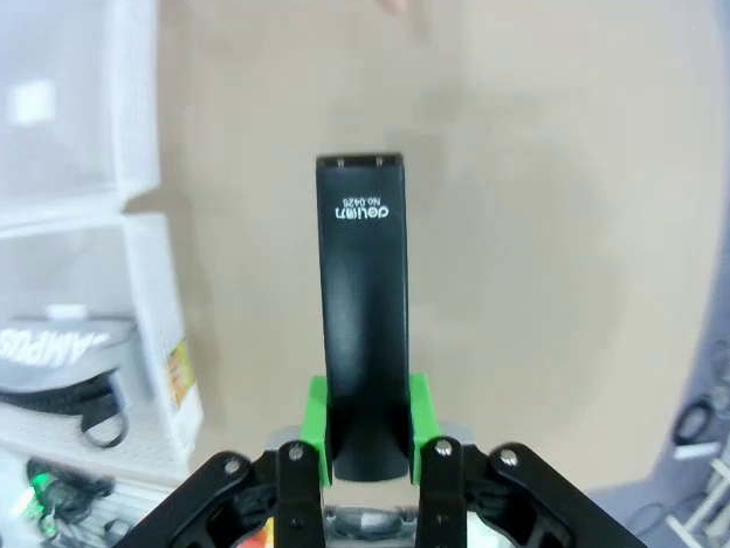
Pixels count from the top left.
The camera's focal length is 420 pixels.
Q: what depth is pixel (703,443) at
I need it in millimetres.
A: 1411 millimeters.
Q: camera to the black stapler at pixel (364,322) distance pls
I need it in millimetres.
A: Its depth is about 123 millimeters.
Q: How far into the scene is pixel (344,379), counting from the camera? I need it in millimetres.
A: Maybe 126 millimeters.
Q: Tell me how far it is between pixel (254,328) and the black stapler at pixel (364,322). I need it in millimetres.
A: Somewhere around 230 millimeters.
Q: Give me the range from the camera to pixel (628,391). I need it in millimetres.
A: That's 346 millimeters.
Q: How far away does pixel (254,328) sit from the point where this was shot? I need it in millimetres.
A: 333 millimeters from the camera.
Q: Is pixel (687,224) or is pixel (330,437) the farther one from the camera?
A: The more distant is pixel (687,224).
